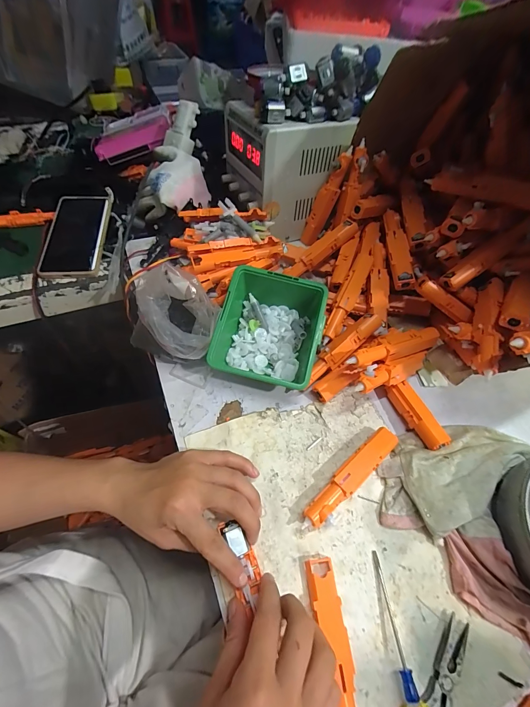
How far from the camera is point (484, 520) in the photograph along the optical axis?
0.275m

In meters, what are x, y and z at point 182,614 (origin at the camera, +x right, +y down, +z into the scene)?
(-0.093, 0.293, 0.348)

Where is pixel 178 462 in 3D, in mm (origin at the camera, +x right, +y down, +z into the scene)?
(-78, 98, 278)

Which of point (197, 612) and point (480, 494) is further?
point (197, 612)

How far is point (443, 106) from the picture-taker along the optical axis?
1.229 ft

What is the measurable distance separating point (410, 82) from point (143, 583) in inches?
24.72

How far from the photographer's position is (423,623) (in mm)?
253

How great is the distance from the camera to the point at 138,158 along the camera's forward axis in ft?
1.738

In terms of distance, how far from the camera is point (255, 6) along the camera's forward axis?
1925 millimetres

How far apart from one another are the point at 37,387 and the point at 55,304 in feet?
2.231

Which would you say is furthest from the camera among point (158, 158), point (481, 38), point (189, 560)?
point (158, 158)

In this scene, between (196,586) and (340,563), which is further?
(196,586)

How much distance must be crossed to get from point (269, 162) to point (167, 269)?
0.577 feet

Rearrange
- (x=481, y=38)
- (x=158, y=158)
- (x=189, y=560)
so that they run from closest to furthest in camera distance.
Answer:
(x=481, y=38), (x=189, y=560), (x=158, y=158)

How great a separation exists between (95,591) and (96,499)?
0.141 metres

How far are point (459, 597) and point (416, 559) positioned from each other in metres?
0.040

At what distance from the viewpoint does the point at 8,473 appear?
0.286m

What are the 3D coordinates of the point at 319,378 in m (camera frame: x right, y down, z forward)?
(0.062, 0.028, 0.349)

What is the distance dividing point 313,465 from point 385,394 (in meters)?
0.120

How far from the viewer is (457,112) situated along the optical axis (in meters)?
0.374

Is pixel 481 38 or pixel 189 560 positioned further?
pixel 189 560

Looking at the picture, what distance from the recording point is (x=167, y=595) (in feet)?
1.173

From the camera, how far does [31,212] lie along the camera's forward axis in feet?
1.635
